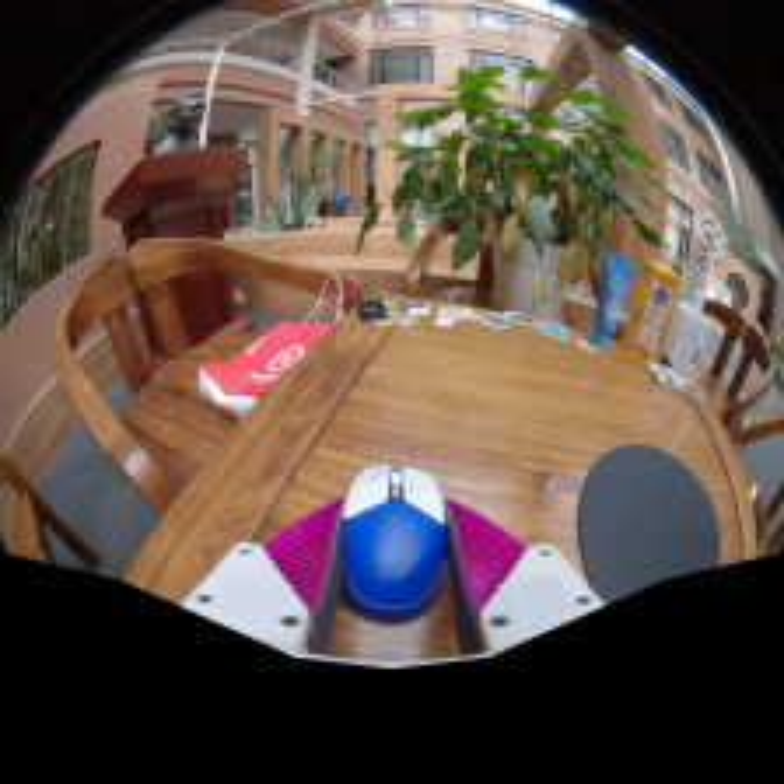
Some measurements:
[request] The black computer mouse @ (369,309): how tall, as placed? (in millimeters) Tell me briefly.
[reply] The black computer mouse @ (369,309) stands 17mm high.
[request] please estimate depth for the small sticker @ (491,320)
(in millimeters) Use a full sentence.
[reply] The camera's distance to the small sticker @ (491,320) comes out to 468mm.
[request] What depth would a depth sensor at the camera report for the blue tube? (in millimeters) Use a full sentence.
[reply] By my estimate, the blue tube is 354mm from the camera.
